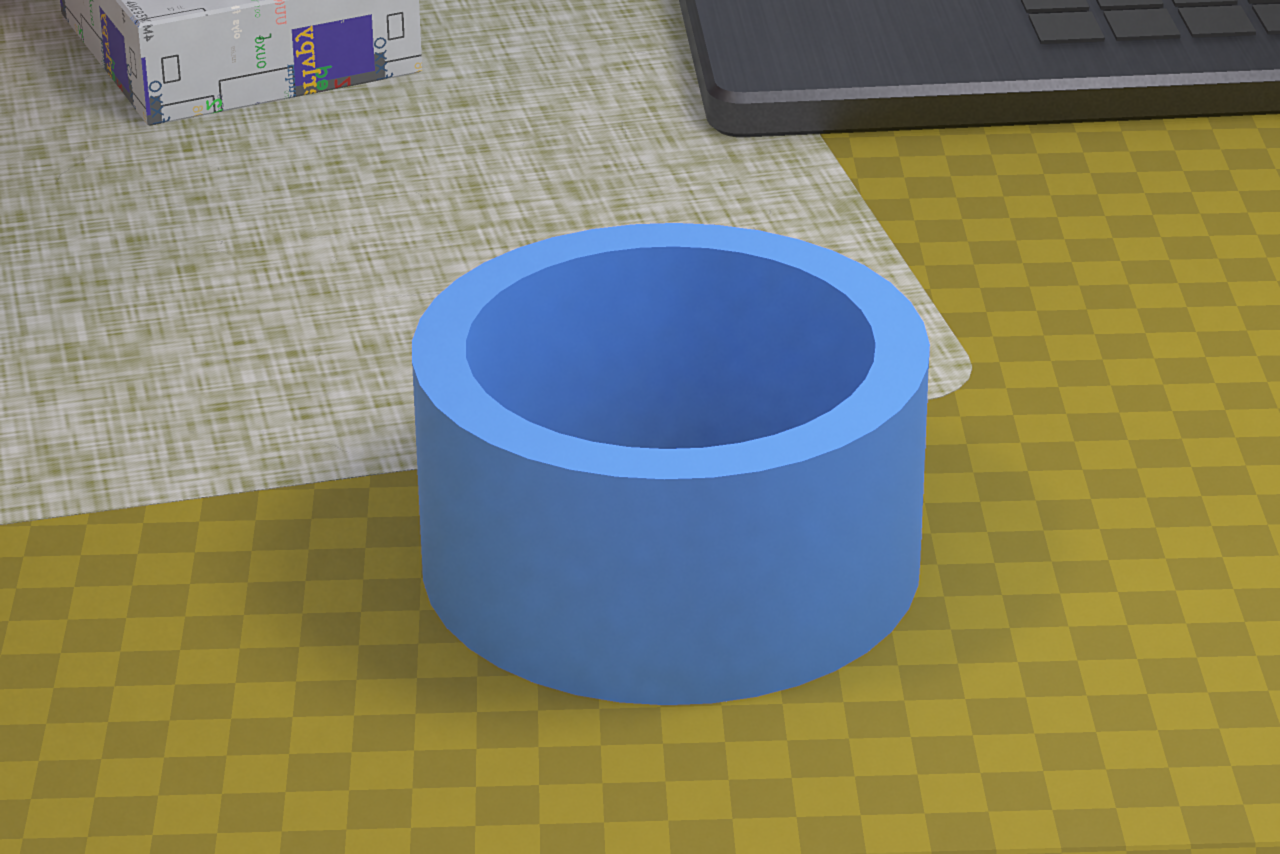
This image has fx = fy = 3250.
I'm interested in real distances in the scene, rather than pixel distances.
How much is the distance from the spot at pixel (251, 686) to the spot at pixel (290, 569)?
I'd say 3.9 centimeters.

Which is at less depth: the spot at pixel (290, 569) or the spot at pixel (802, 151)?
The nearer one is the spot at pixel (290, 569).

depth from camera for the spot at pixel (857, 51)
79.9 centimeters.

